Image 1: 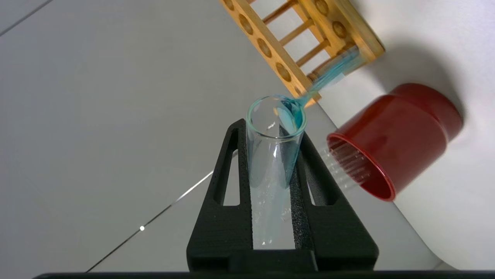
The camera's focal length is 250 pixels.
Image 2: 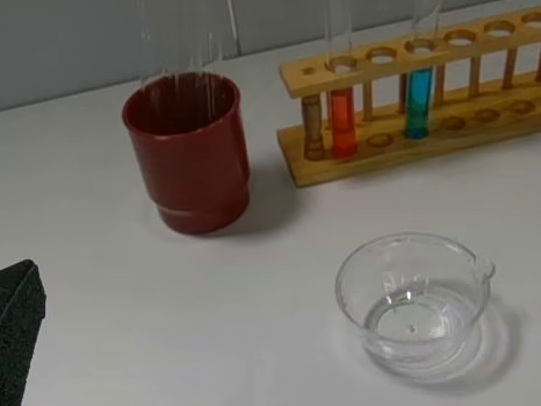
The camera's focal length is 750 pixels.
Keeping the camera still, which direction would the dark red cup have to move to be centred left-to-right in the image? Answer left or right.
right
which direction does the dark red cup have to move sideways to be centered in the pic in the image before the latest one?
left
